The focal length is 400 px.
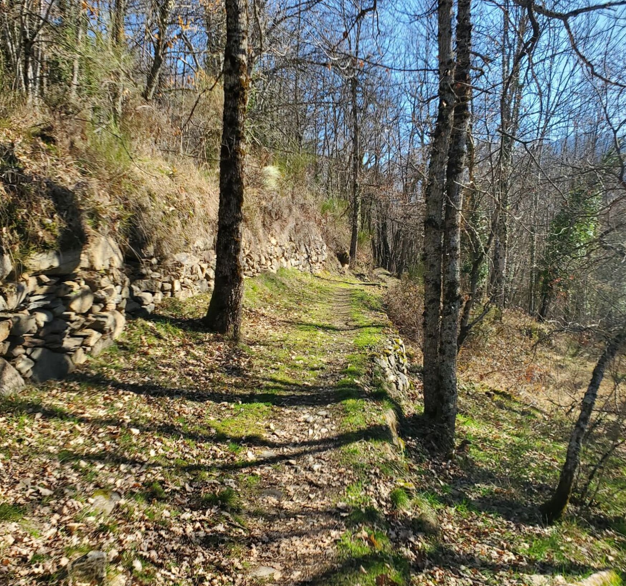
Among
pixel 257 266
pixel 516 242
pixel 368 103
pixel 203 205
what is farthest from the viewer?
pixel 516 242

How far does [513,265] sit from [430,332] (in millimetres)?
18498

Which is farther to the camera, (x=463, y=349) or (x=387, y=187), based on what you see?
(x=387, y=187)

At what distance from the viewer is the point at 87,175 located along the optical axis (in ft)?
17.8

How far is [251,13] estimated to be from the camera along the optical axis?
10444 mm

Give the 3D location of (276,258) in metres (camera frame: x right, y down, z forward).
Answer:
(-1.19, -1.12, 12.88)

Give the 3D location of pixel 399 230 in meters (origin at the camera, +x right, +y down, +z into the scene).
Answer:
(5.73, -4.15, 26.34)

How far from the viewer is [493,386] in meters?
11.1

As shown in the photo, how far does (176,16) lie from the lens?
9447 millimetres

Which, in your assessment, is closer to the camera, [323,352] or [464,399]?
[323,352]

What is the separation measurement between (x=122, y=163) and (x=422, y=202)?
23.8 feet

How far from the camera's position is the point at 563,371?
41.1 feet

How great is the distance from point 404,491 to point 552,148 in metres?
7.89

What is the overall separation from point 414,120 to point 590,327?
12.6 feet

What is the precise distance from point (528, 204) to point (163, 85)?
764 inches

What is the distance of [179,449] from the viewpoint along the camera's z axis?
13.6 feet

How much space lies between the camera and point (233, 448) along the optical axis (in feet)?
14.4

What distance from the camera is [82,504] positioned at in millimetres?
3103

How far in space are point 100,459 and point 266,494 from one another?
5.16ft

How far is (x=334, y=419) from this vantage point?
536cm

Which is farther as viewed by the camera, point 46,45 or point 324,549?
point 46,45

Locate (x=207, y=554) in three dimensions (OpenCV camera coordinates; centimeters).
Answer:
(-82, 203, 309)

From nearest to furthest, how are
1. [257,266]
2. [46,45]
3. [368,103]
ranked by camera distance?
1. [46,45]
2. [257,266]
3. [368,103]
